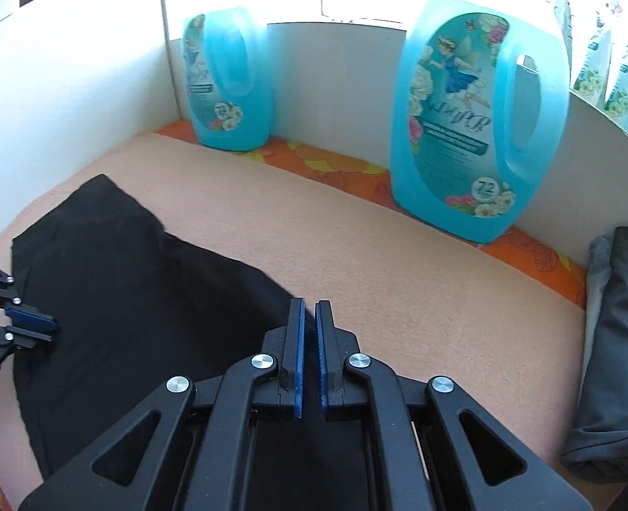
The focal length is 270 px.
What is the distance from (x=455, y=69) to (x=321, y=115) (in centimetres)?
21.6

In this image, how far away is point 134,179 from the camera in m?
0.322

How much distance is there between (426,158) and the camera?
0.224m

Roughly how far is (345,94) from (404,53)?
122 millimetres

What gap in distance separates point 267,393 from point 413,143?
23.8cm

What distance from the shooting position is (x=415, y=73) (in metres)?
0.179

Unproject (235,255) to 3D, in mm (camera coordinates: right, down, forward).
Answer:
(-69, 0, 229)

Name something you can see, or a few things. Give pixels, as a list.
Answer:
- grey garment (611,348)

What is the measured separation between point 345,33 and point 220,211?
253 millimetres

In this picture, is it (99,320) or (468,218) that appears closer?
(99,320)

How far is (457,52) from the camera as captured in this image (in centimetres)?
14.2

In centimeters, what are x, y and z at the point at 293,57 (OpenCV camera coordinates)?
(-2.6, -26.4, 29.0)

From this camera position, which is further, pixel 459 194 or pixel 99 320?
pixel 459 194

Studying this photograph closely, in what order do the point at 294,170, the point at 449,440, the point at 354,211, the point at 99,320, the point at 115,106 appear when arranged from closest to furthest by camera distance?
the point at 449,440 < the point at 99,320 < the point at 354,211 < the point at 294,170 < the point at 115,106

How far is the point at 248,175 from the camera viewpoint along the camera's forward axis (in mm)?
319

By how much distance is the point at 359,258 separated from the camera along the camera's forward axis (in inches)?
9.06

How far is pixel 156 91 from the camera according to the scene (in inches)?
16.85

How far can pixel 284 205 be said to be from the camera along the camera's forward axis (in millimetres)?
277
